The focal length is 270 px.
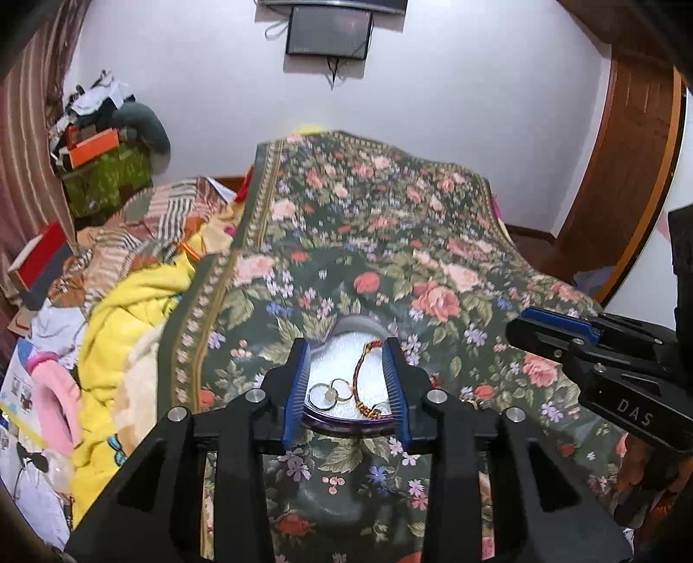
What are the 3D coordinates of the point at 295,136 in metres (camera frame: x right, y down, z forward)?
(-0.141, -0.381, 0.631)

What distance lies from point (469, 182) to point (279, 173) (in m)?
0.593

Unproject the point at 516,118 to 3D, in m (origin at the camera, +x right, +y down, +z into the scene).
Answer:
(1.102, -1.048, 1.238)

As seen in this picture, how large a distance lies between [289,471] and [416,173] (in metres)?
0.747

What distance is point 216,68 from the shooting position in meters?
0.936

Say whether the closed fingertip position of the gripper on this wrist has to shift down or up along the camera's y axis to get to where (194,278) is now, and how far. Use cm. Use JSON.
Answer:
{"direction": "up", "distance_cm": 3.5}

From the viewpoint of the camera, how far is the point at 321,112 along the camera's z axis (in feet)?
3.997

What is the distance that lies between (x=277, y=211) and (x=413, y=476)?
1.564ft

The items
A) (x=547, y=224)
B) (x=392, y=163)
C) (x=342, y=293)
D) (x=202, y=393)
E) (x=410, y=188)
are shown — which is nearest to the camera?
(x=202, y=393)

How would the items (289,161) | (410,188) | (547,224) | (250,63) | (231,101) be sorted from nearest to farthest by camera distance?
(289,161) < (410,188) < (250,63) < (231,101) < (547,224)

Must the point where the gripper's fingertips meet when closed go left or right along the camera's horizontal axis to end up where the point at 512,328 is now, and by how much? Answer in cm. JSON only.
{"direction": "right", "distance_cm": 9.7}

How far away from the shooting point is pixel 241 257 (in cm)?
31.5

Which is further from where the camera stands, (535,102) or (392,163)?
(535,102)

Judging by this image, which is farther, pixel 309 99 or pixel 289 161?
pixel 309 99

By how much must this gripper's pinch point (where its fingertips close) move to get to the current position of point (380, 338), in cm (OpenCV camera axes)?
(2.8, 1.6, 9.2)

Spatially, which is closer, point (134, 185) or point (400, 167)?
point (400, 167)

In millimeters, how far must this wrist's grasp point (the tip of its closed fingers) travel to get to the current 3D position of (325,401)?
74

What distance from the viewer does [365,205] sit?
23.16 inches

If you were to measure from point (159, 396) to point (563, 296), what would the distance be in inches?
20.73

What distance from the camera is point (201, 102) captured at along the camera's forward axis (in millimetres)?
1050

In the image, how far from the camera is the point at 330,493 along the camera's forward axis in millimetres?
139

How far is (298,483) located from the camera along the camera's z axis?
5.54 inches

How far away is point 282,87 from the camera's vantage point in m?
1.090

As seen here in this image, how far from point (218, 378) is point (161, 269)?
0.265m

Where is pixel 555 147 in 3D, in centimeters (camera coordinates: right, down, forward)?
(156.4, -98.8, 135.6)

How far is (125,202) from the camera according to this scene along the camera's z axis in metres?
0.766

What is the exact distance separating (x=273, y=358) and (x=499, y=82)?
1816 mm
